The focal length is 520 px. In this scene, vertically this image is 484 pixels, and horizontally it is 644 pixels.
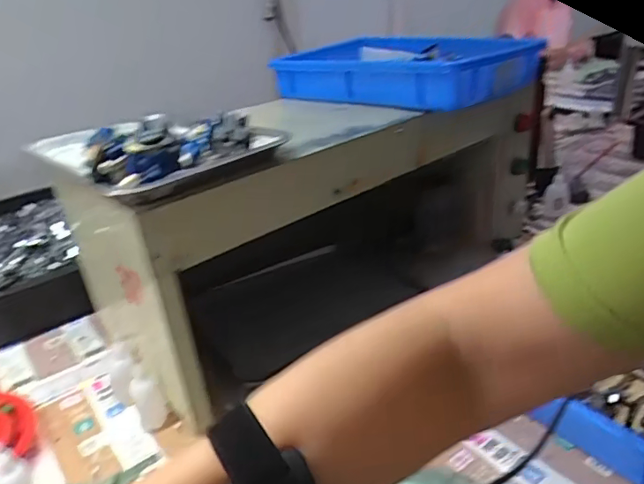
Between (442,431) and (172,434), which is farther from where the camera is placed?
(172,434)

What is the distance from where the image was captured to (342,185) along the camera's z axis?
0.596 metres

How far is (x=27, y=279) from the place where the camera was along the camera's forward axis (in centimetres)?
76.0

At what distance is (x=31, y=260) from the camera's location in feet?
2.593

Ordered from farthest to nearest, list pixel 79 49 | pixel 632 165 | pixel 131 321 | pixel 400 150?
pixel 632 165 → pixel 79 49 → pixel 131 321 → pixel 400 150

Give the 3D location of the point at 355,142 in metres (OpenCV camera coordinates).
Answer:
(0.038, -0.115, 0.596)

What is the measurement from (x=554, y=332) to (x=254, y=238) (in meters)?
0.359

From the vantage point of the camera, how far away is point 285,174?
54.5 cm

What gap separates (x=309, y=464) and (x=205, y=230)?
328mm

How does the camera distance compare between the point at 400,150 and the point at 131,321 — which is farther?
the point at 131,321

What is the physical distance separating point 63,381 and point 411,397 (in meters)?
0.600

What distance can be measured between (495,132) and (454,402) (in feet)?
2.065

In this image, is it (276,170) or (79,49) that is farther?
(79,49)

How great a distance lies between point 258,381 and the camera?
60.6 cm

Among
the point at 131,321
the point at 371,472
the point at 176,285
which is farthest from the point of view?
the point at 131,321

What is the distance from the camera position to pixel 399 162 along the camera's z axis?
639mm

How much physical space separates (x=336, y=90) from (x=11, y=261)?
549 millimetres

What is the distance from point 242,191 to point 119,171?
4.61 inches

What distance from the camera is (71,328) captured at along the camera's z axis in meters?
0.792

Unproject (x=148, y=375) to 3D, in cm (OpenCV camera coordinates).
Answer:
(-19.6, 15.1, 58.3)

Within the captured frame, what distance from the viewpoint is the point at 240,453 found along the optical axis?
0.679 ft

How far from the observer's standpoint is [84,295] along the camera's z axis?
794 mm

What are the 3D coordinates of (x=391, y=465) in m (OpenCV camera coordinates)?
(0.031, 0.101, 0.234)
